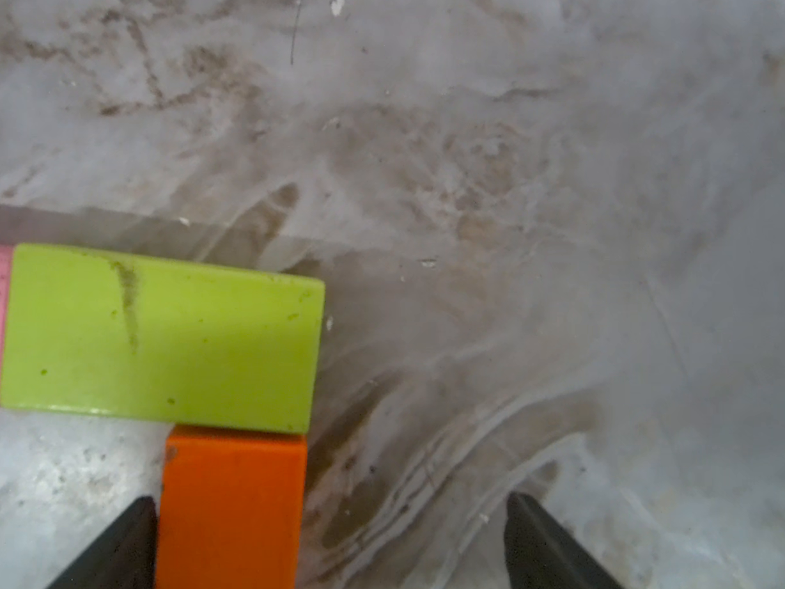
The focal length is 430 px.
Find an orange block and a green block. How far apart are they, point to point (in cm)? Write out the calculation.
Orange block: pixel (235, 474), depth ≈ 8.7 cm
Green block: pixel (149, 338), depth ≈ 8.4 cm
Difference in the image plane ≈ 3.1 cm
Depth difference = 8.7 − 8.4 = 0.3 cm
Straight-line distance = √(difference in the image plane² + depth difference²) = √(3.1² + 0.3²) = 3.1 cm
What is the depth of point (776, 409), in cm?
12.0
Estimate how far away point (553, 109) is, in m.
0.11
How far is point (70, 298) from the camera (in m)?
0.08
